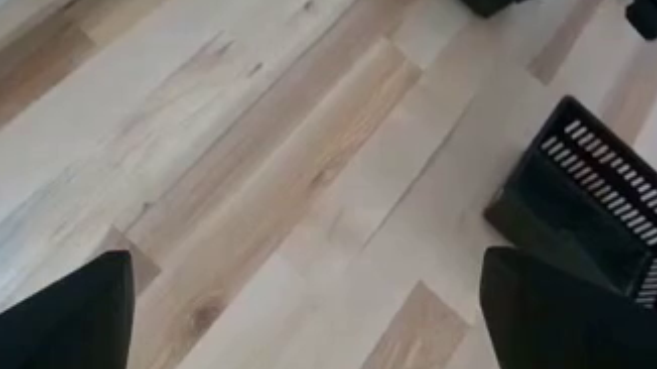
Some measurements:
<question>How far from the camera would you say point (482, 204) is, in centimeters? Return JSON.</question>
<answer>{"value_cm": 50.7}</answer>
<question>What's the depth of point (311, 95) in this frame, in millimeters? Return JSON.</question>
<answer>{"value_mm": 480}</answer>
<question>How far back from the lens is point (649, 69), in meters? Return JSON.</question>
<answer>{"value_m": 0.652}</answer>
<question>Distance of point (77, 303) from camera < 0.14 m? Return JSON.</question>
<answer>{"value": true}</answer>
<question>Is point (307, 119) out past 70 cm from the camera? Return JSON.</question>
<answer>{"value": false}</answer>
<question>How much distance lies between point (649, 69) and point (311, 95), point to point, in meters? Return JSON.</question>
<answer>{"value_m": 0.361}</answer>
